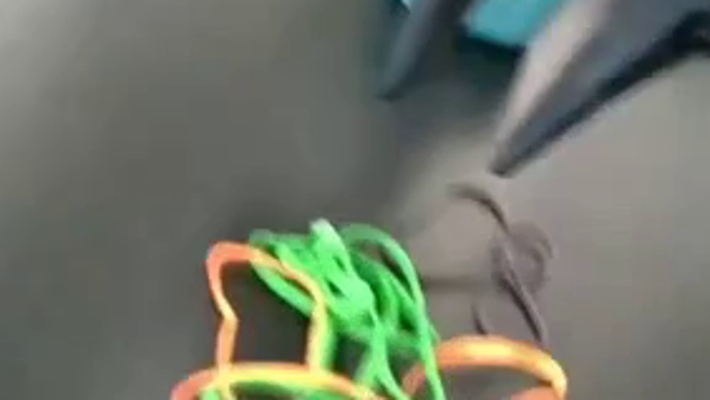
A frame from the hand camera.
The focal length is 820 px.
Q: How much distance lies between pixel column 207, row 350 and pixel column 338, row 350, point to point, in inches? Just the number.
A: 1.8
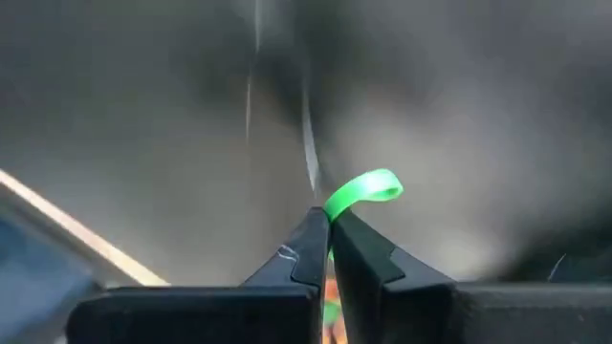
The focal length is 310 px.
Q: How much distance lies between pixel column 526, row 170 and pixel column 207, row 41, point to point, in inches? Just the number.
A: 6.3
